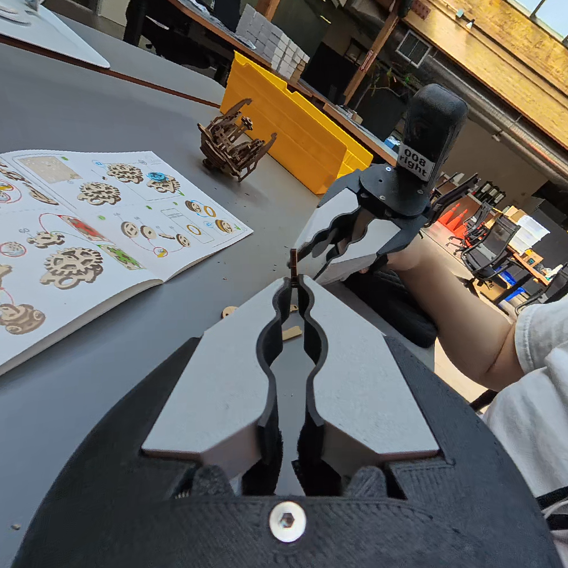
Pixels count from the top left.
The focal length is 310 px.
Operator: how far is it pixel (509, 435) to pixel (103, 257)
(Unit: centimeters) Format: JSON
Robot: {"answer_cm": 33.8}
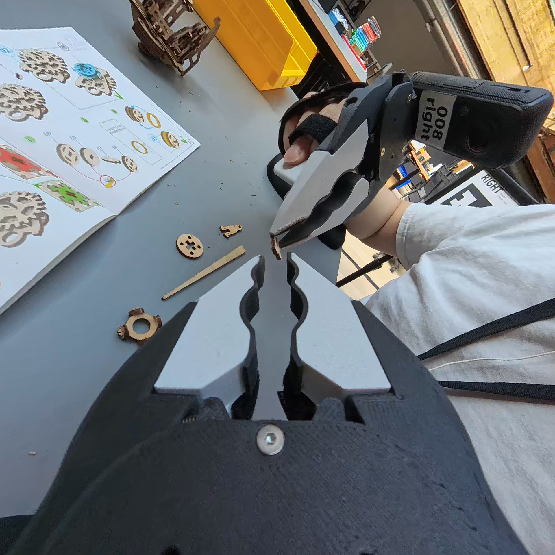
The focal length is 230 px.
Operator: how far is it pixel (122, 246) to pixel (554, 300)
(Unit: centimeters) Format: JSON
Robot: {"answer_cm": 36.5}
